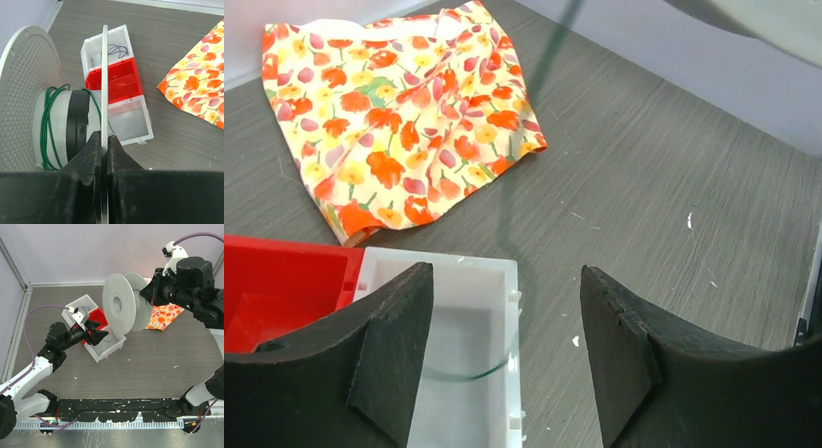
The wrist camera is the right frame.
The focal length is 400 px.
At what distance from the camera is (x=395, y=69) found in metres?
0.547

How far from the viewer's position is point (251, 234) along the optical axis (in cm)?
38.2

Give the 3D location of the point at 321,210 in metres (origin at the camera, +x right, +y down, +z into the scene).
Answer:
(-0.198, -0.013, 0.390)

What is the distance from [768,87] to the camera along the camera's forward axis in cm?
65.6

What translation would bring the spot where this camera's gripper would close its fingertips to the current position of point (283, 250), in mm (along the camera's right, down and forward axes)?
(-173, 1, 147)

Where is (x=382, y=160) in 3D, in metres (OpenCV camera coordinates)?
(-0.152, -0.068, 0.431)

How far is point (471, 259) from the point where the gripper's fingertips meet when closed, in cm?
17.9

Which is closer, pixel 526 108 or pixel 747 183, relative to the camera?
pixel 526 108

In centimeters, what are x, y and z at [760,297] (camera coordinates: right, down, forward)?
(27.0, 8.3, 46.2)

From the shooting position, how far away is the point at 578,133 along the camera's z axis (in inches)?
22.47

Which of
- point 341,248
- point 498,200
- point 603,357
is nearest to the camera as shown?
point 603,357

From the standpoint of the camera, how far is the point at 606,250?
0.458 m

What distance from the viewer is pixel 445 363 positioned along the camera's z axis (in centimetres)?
34.6

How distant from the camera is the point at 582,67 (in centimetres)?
67.8

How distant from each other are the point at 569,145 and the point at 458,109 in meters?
0.156

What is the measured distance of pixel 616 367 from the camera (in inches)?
3.87

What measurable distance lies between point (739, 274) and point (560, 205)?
223mm

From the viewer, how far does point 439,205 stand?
0.438m

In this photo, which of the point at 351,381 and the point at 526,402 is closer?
the point at 351,381

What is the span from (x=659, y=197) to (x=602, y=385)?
44.9 cm

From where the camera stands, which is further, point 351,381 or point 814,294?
point 814,294

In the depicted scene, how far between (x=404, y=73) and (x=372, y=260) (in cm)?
34.0

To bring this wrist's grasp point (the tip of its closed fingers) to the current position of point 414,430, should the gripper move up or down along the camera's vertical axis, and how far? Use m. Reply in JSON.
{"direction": "down", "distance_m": 0.143}

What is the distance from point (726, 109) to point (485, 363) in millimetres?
598

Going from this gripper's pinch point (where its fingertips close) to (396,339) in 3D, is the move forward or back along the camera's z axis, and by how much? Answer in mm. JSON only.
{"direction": "back", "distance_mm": 48}

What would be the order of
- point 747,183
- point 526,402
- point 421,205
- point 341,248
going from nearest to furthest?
point 341,248, point 526,402, point 421,205, point 747,183

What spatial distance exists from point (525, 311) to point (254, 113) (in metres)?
0.402
